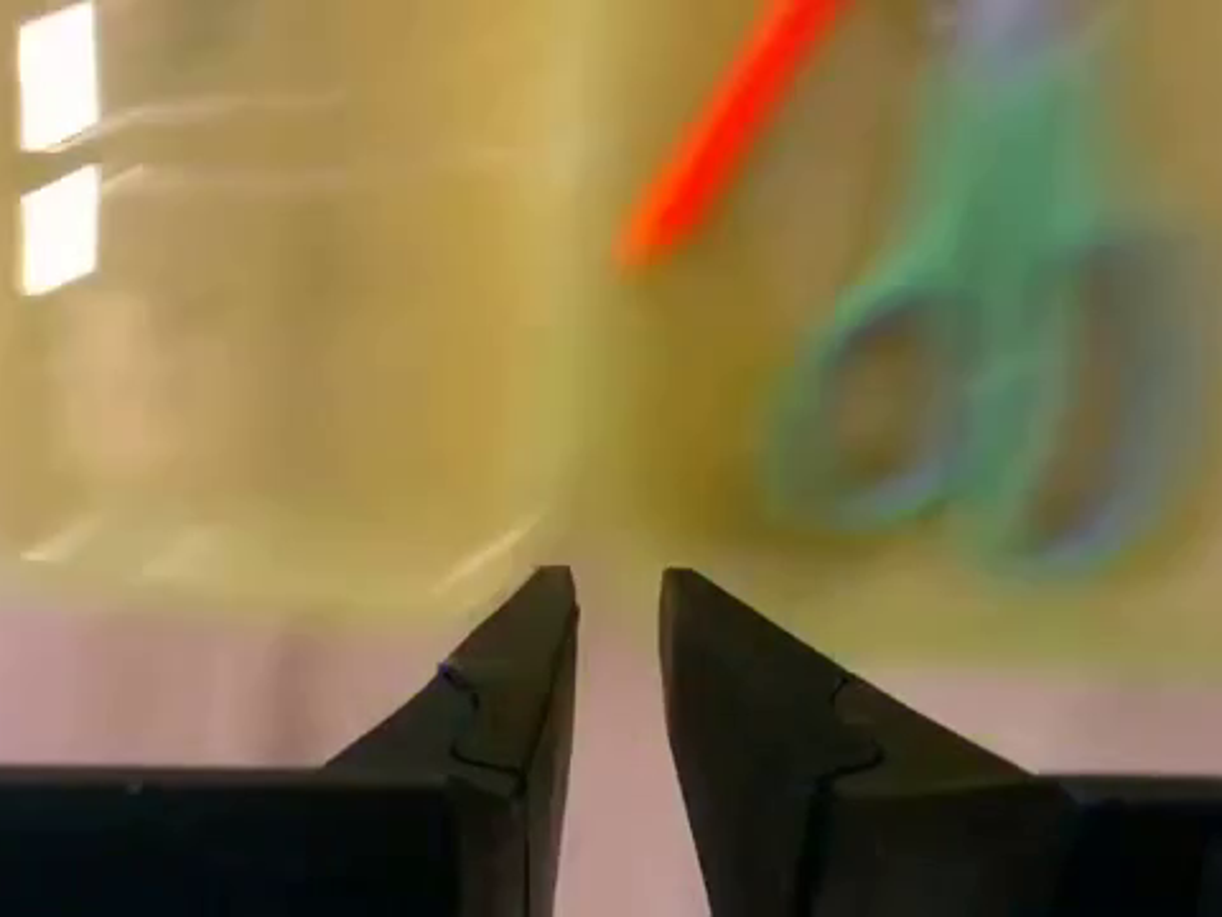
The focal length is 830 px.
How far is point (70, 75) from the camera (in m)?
0.176
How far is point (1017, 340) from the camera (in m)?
0.157
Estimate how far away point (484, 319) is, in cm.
17.1
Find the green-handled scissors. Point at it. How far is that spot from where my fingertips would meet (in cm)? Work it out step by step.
Where the fingertips would meet: pixel (632, 610), depth ≈ 11.0 cm
Green-handled scissors: pixel (1022, 230), depth ≈ 15.5 cm
Ahead = object depth − fingertip depth = 15.5 − 11.0 = 4.5 cm
Right of the fingertips ≈ 7.8 cm
Down from the fingertips ≈ -6.4 cm
Total distance = √(ahead² + right² + down²) = √(4.5² + 7.8² + (-6.4)²) = 11.0 cm
